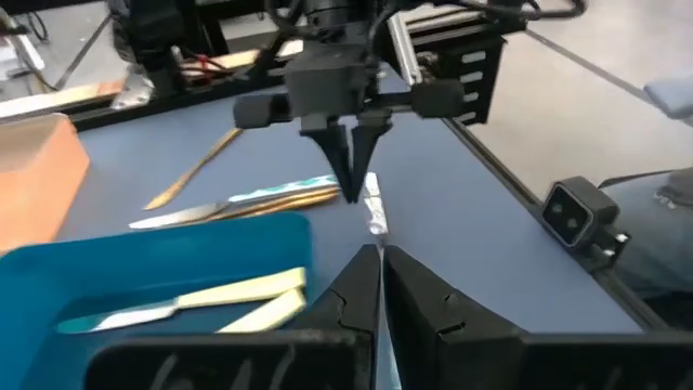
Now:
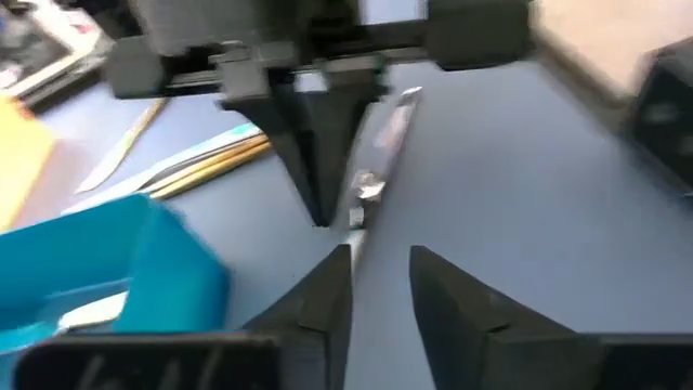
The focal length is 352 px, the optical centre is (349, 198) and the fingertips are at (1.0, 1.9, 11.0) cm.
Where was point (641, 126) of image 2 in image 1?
[546, 212]
